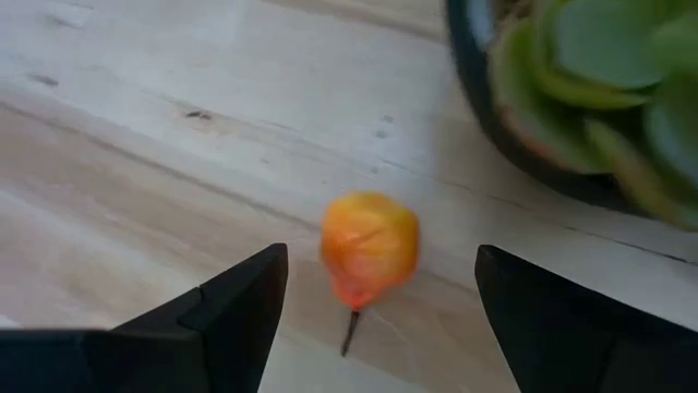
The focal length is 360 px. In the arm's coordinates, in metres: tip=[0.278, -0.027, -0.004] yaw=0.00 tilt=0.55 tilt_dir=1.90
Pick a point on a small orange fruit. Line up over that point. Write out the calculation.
Small orange fruit: pixel (370, 248)
Where the gripper would land: (385, 258)
Offset right in the picture: about -0.003 m
Offset up in the picture: about 0.003 m
Picture right, in the arm's axes = (cos(yaw), sin(yaw)) = (cos(0.00), sin(0.00)) = (1.000, 0.000)
Picture up, in the arm's axes = (-sin(yaw), cos(yaw)) = (0.000, 1.000)
Move = offset right * picture right + offset up * picture up = -0.003 * (1.000, 0.000) + 0.003 * (0.000, 1.000) = (-0.003, 0.003) m
Target = tip + move = (0.278, -0.027) + (-0.003, 0.003) = (0.275, -0.024) m
Distance to move = sqrt((-0.003)^2 + 0.003^2) = 0.004 m
Already lined up (within 0.02 m)? 0.004 < 0.02, so yes
